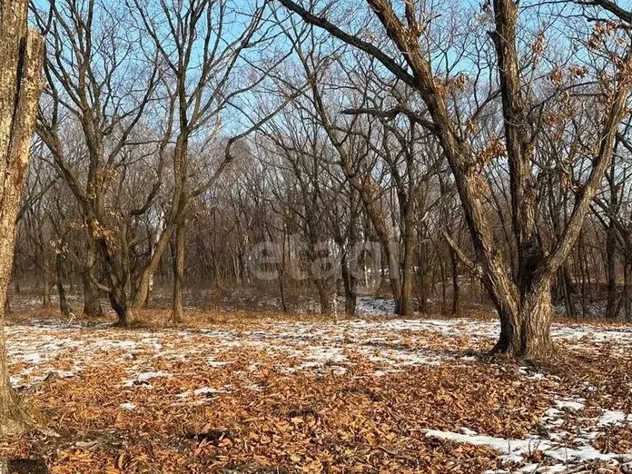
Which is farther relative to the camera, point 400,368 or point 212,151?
point 212,151

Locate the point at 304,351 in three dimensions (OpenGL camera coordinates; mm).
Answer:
(-174, -1784, -8828)

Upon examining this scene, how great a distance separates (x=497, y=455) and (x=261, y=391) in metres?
2.78

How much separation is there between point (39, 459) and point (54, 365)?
13.7ft

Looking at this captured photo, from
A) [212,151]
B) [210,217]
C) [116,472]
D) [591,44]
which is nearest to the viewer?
[116,472]

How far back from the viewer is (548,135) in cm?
1783

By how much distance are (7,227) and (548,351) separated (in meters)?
6.47

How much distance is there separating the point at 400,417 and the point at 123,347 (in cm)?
592

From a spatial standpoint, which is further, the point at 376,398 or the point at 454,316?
the point at 454,316

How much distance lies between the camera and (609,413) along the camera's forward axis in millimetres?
5140

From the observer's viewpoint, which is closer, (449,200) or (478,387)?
(478,387)

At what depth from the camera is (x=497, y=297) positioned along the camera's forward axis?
25.3 ft

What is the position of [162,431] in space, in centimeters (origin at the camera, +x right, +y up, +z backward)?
(-127, -161, -471)

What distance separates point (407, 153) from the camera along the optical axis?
1958 cm

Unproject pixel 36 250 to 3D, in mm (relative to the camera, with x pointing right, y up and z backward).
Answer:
(-17087, -831, -35429)

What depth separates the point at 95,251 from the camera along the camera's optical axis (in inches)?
650

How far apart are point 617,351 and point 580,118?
14.4 m

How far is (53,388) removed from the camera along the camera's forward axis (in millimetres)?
6277

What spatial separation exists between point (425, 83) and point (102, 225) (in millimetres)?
8512

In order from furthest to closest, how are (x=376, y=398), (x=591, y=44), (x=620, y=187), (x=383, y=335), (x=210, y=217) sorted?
1. (x=210, y=217)
2. (x=620, y=187)
3. (x=383, y=335)
4. (x=591, y=44)
5. (x=376, y=398)

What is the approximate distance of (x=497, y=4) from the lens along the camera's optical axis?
26.6 ft

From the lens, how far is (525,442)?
14.5 feet

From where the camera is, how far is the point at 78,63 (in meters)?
14.2
